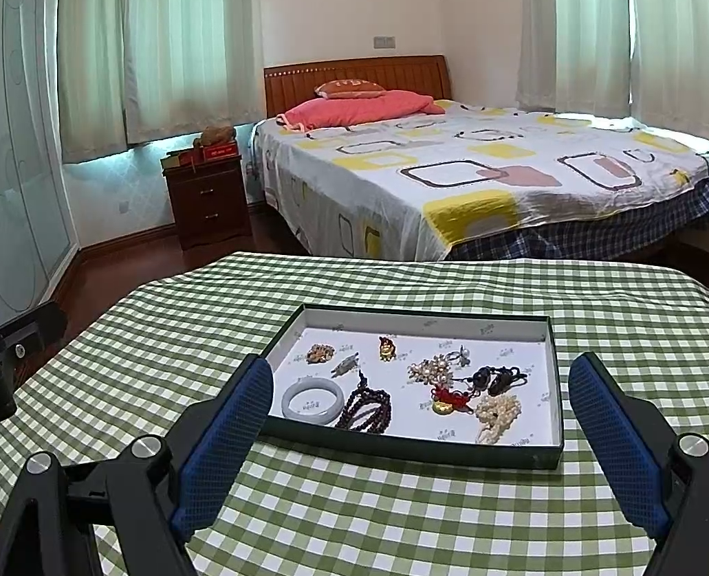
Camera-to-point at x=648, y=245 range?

1.10 metres

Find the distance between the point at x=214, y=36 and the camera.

2.18 metres

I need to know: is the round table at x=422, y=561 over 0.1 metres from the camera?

Yes

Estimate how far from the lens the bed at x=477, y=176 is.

0.98 metres

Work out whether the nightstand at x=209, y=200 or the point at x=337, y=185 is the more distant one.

The nightstand at x=209, y=200

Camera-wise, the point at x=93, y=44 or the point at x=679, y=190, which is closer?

The point at x=679, y=190

